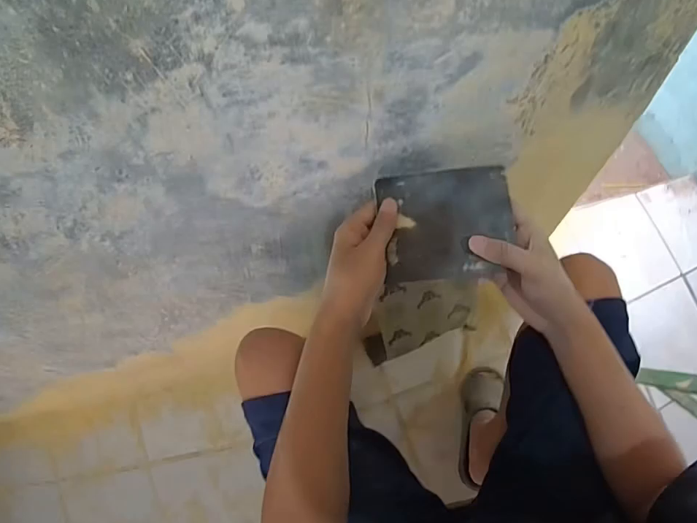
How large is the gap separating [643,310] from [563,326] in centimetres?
84.2

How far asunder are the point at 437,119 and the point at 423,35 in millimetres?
120

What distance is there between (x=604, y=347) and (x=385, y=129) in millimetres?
308

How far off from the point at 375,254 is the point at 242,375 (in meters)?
0.205

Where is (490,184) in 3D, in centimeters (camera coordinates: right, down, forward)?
(14.6, -8.0, 44.4)

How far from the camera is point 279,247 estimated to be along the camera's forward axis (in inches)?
23.01

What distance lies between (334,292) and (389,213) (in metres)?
0.105

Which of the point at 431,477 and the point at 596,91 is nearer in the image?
the point at 596,91

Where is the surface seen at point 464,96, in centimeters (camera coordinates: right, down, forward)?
(11.2, -16.5, 41.7)

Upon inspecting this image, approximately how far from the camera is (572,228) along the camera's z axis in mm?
1140

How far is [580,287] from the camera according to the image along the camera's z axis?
0.469m

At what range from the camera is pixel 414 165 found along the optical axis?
1.653ft

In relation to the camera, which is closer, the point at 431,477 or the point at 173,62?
the point at 173,62

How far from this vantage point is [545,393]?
46.7 cm

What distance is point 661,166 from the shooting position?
1.462m

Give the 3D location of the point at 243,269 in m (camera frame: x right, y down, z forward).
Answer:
(-0.144, 0.011, 0.607)

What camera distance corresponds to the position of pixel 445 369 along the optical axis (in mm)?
988

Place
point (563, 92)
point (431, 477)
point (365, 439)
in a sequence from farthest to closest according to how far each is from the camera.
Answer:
point (431, 477) → point (365, 439) → point (563, 92)

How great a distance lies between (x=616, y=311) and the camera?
1.512 feet

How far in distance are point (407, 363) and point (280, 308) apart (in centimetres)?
33.0

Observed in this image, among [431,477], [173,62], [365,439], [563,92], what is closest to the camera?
[173,62]

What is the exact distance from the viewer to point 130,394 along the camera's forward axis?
969 millimetres
